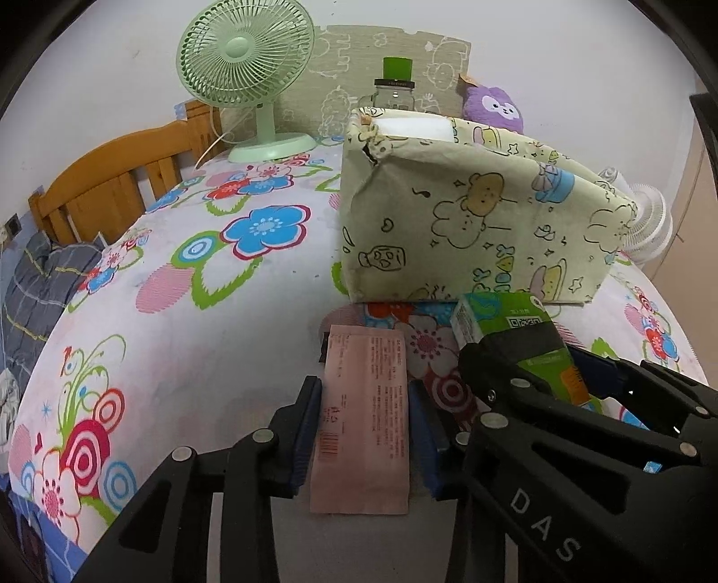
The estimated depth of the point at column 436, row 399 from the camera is 12.5 centimeters.
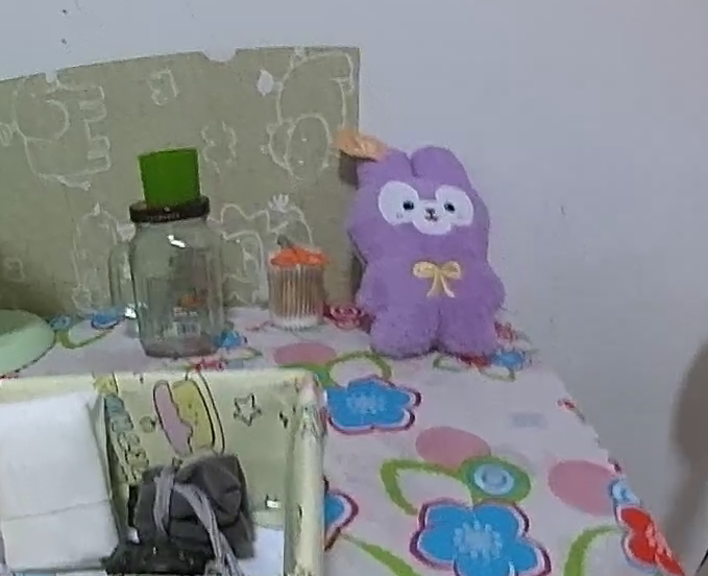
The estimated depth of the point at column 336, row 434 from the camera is 44.0 centimeters.
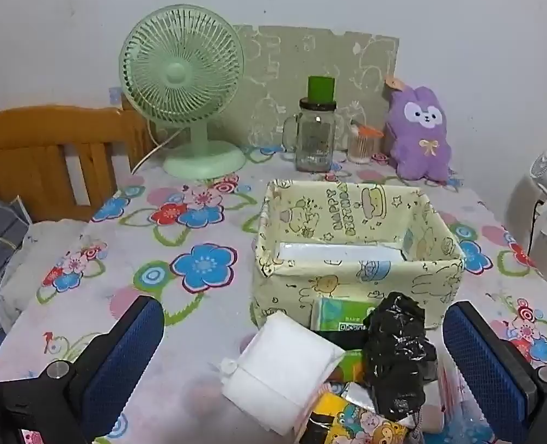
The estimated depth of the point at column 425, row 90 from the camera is 65.6 centimeters.
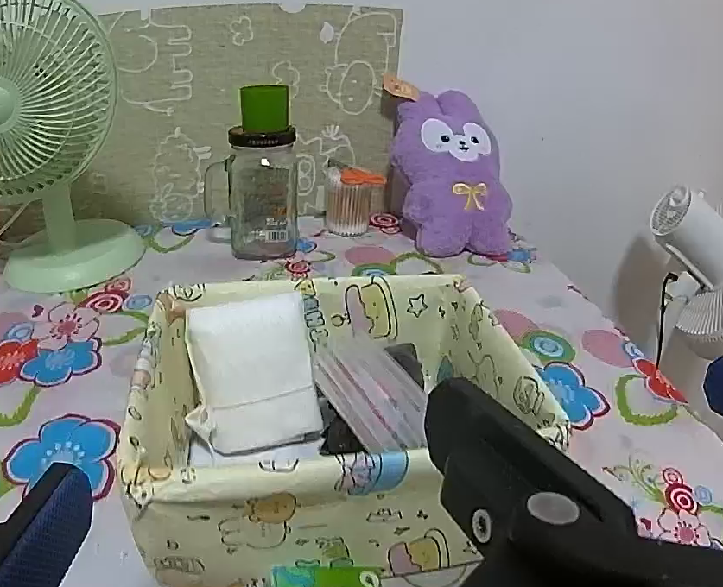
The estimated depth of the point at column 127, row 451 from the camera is 18.6 centimeters.
